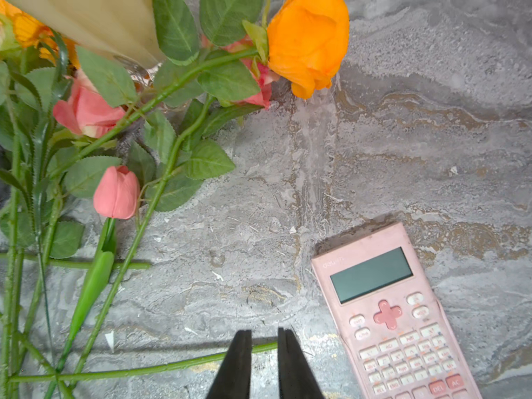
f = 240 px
Q: Would lining up on the orange rose at (309, 27) mean heading right?
A: yes
Q: Euclidean distance, fingertips → the pink bud at (117, 193), in millimeters? Digits only.
A: 187
Q: Is the pink calculator at (405, 354) higher or lower than the gripper's aim point in the wrist camera, and by what distance, in millimeters? Digits only. Positive means down.
A: +91
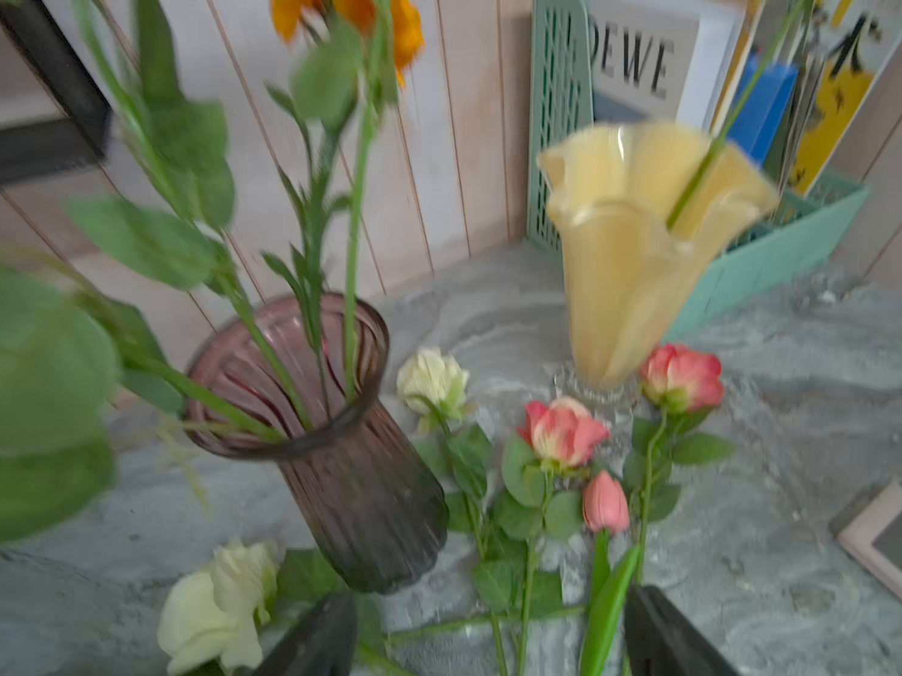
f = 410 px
Q: Would lining up on the pink tulip bud at (606, 508) mean heading right?
A: yes
Q: Euclidean distance, fingertips → the purple vase at (368, 495), in millimeters? Digits only.
A: 163
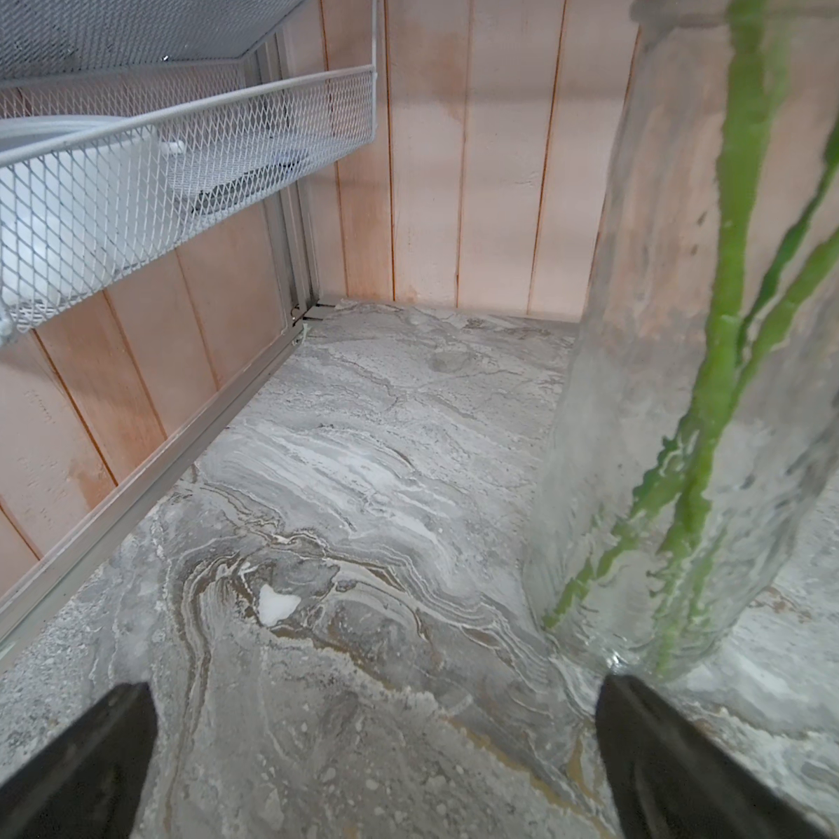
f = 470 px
Q: Euclidean distance, fingertips → the marble at (389, 714), in millimeters? Digits only.
A: 104
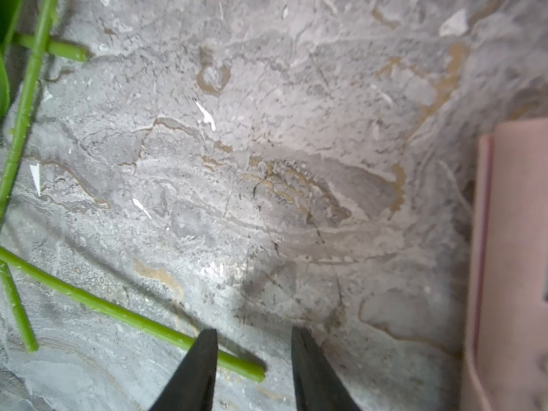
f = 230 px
Q: Euclidean distance, fingertips → the pink calculator at (534, 353), in millimeters? Digits only.
A: 80
